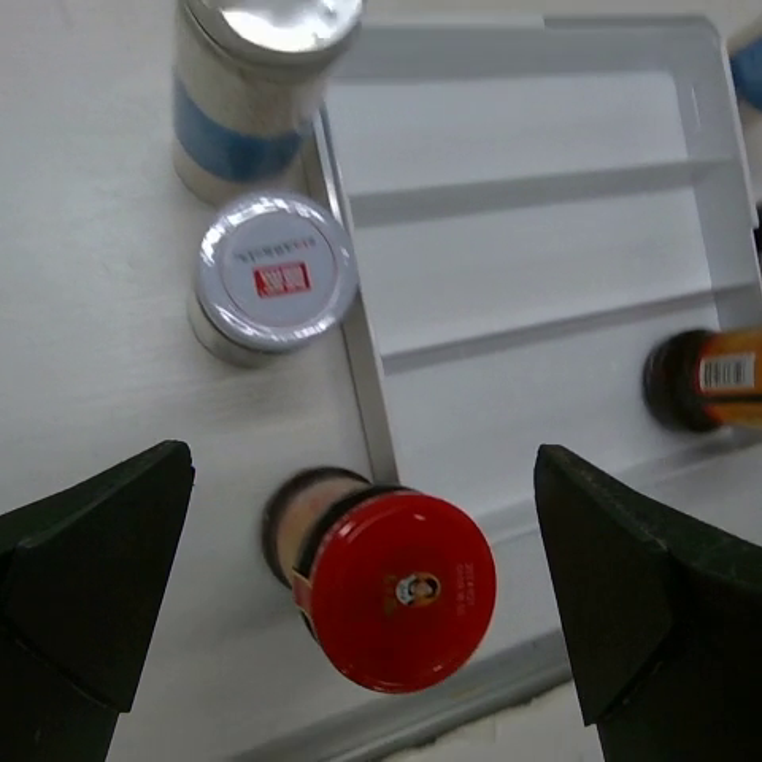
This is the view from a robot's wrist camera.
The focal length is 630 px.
<question>Ignoring left-right and up-down, how far ahead of the fingers along the tool axis is the white-lidded jar at pixel (x=254, y=59) in inches?</question>
<answer>4.5 inches.</answer>
<question>State the lateral offset of the white-lidded jar at pixel (x=254, y=59) with respect to the gripper tips. Report lengths in inches.</question>
<answer>1.3 inches to the left.</answer>
<question>Does the end effector need a leftward or rightward shift to align with the jar lid at pixel (x=275, y=269)?</question>
<answer>Pretty sure it's left.</answer>
<question>how far is the white tray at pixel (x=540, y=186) off the gripper centerline, left or right in inches?</question>
<answer>From here, 4.0 inches to the right.</answer>
<question>Is the silver cap at pixel (x=275, y=32) less than 9.2 inches from the gripper's fingertips?</question>
<answer>Yep</answer>
<question>How far does the arm still need to advance before the fingertips are even with the jar lid at pixel (x=275, y=269) in inches?</question>
<answer>About 4.0 inches.</answer>
